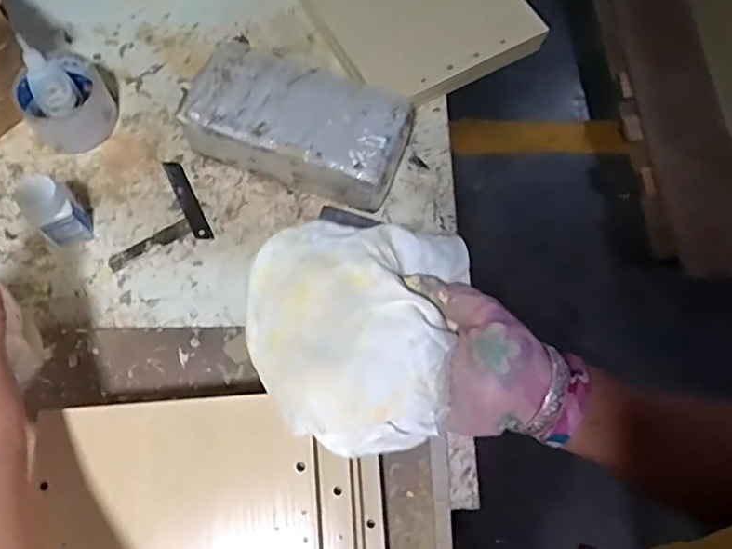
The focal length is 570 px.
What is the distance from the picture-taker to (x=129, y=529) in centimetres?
37.4

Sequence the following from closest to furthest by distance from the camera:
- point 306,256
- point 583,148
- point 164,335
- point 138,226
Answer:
1. point 306,256
2. point 164,335
3. point 138,226
4. point 583,148

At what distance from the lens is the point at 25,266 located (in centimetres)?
53.3

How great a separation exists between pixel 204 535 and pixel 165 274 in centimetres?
25.1

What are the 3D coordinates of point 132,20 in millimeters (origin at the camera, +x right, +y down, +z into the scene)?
(-269, -294, 643)

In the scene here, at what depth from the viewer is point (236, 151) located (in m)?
0.54

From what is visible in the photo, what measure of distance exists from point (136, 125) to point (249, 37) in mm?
165

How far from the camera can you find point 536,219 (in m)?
1.71

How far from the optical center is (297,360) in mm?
351

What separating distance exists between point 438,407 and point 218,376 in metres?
0.22

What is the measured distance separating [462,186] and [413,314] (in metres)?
1.50

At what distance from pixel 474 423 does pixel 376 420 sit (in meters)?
0.08

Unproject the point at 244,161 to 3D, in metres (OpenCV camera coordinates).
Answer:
(-0.119, -0.111, 0.552)

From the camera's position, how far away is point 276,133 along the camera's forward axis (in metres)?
0.52

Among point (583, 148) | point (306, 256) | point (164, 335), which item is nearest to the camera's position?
point (306, 256)

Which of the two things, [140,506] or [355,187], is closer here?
[140,506]

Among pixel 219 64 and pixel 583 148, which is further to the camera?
pixel 583 148

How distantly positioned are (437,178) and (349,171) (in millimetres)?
115

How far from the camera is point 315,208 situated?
0.56 metres

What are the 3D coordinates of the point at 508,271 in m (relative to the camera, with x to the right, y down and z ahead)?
(0.459, -0.011, 1.884)

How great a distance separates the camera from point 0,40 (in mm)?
514

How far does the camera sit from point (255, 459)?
1.305ft

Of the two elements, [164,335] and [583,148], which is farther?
[583,148]
